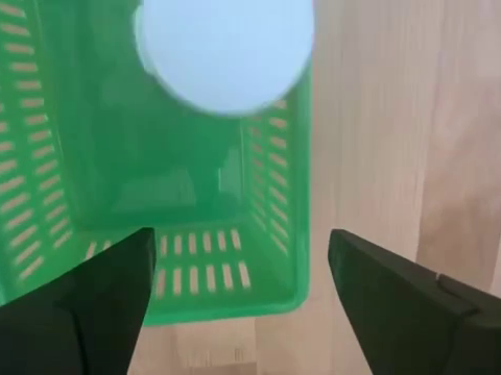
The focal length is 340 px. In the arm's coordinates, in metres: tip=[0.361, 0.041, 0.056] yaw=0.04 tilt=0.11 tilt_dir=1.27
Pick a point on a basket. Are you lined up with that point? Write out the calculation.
Basket: at (24, 136)
Spot straight below the gripper: (227, 191)
Offset right in the picture ≈ -0.086 m
Offset up in the picture ≈ 0.030 m
Picture right, in the arm's axes = (cos(yaw), sin(yaw)) = (cos(0.04), sin(0.04)) = (0.999, 0.040)
Picture up, in the arm's axes = (-sin(yaw), cos(yaw)) = (-0.040, 0.999)
Move = offset right * picture right + offset up * picture up = -0.086 * (0.999, 0.040) + 0.030 * (-0.040, 0.999) = (-0.087, 0.027) m
Goal = tip + move = (0.361, 0.041) + (-0.087, 0.027) = (0.274, 0.068) m
Length of the move = sqrt((-0.087)^2 + 0.027^2) = 0.091 m
Lined up (within 0.02 m)? 0.091 >= 0.02, so no
